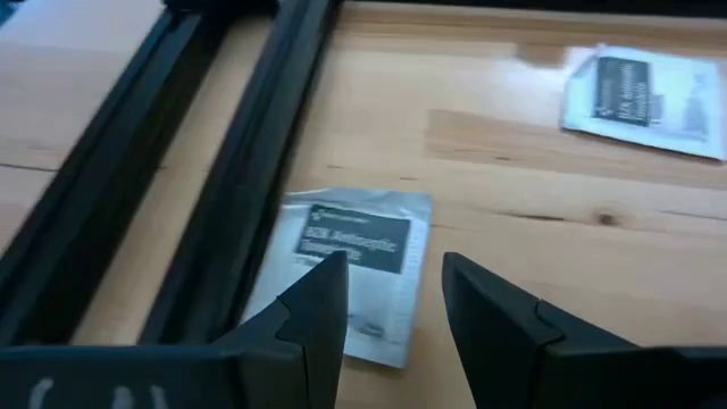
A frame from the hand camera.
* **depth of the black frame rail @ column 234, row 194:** 13.1 cm
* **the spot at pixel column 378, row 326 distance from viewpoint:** 11.9 cm
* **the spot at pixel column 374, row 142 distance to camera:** 15.5 cm
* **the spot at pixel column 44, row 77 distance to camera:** 17.4 cm
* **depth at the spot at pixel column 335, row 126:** 16.0 cm
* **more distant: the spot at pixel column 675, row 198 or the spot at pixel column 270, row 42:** The spot at pixel column 270, row 42
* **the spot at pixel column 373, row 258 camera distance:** 13.0 cm
